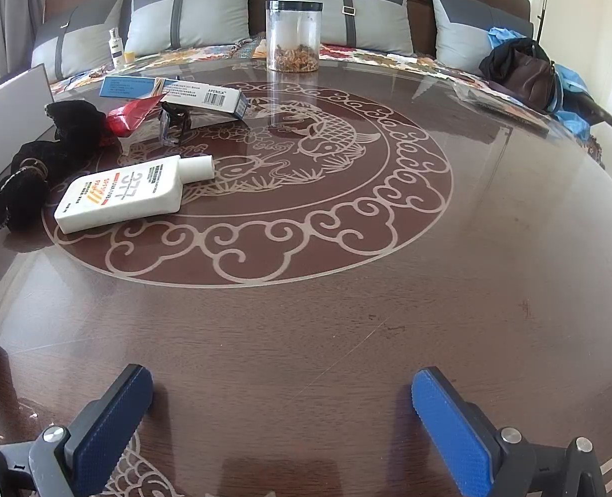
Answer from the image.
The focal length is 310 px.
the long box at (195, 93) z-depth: 8.9 in
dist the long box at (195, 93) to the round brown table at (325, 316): 8.4 in
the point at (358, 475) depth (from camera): 3.4 in
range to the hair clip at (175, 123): 10.2 in
